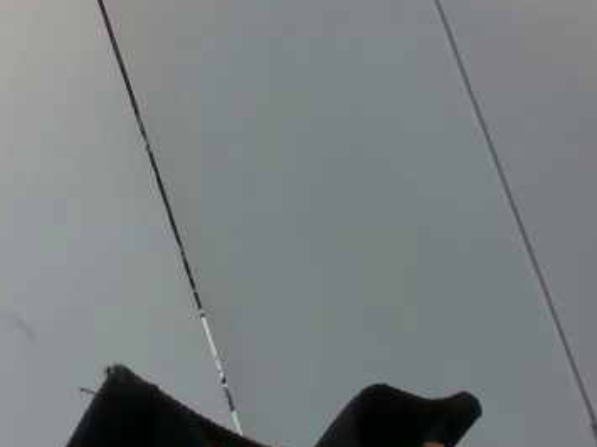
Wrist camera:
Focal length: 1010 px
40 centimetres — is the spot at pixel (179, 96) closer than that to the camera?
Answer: No
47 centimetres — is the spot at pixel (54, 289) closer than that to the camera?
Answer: No
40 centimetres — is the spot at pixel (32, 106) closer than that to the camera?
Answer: No
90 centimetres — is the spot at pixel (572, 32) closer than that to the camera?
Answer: Yes
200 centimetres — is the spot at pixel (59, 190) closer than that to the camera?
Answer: Yes
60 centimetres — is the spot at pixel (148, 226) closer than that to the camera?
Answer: No
